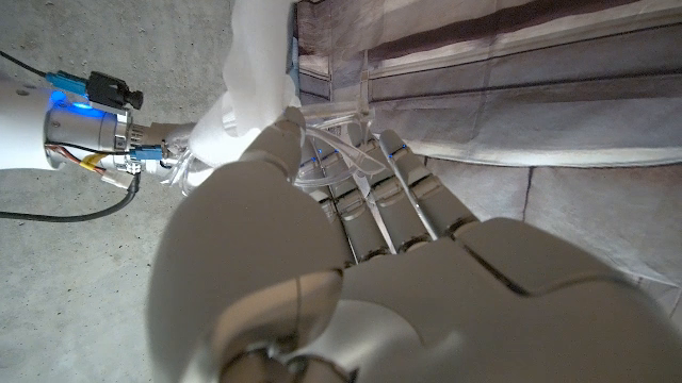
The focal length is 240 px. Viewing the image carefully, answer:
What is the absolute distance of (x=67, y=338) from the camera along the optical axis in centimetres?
63.4

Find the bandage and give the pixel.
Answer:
[257,75]

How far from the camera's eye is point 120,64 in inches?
22.56

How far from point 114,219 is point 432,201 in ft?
2.731

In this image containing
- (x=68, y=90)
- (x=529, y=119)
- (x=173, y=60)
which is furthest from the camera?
(x=173, y=60)

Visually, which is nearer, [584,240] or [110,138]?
[110,138]

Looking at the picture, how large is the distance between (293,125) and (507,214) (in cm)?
50.4

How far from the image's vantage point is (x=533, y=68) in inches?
14.77

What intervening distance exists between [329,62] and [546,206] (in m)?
0.665

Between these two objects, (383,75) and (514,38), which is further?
(383,75)

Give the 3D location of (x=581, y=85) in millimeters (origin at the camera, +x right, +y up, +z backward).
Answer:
(347, 145, -335)

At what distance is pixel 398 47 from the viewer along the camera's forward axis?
1.795 ft

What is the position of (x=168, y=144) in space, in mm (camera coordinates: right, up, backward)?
(-181, 53, -257)

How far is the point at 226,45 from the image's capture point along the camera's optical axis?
0.720 m

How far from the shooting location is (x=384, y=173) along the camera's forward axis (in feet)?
0.411

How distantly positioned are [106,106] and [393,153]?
28.2cm

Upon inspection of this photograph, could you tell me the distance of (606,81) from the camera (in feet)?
1.039

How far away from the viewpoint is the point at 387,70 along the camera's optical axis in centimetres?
58.1
